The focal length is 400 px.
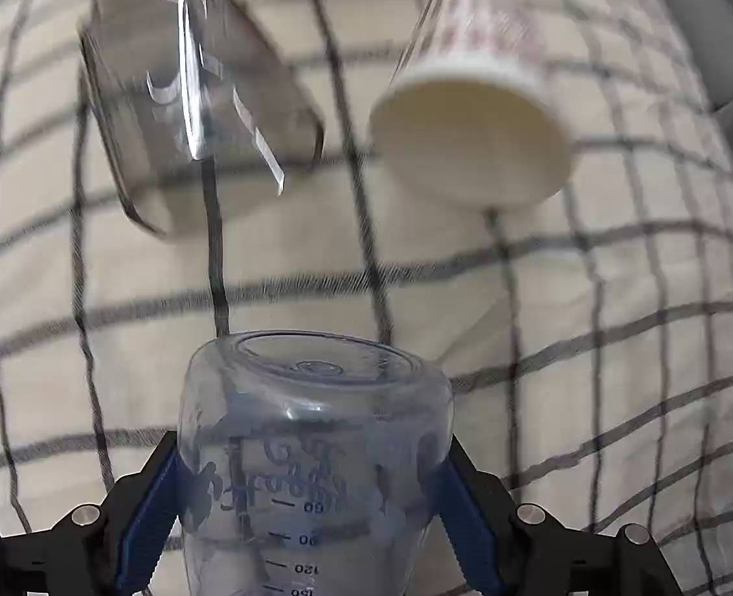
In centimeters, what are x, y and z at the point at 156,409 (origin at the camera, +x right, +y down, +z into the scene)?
(-8.5, 4.5, 14.1)

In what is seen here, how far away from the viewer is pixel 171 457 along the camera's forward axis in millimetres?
87

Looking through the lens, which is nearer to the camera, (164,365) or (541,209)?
(164,365)

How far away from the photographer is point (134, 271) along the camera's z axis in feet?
0.473

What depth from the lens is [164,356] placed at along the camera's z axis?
144mm

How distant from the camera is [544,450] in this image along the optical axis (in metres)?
0.169

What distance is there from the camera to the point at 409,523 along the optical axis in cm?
8.6

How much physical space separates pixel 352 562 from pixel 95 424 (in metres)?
0.128

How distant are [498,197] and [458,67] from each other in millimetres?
66

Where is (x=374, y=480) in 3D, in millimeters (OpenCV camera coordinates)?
(3, 39, 80)

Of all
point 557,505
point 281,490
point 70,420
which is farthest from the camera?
point 557,505

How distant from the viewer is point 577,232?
0.591 feet

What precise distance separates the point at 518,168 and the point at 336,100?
0.278 feet

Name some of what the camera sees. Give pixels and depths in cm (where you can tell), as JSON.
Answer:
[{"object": "clear plastic measuring cup", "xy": [312, 504]}, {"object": "checked tablecloth", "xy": [571, 413], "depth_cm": 17.3}]

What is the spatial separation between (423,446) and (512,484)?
109 millimetres

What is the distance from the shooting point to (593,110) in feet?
0.627

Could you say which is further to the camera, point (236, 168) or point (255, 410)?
point (236, 168)

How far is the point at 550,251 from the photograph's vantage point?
0.176 metres
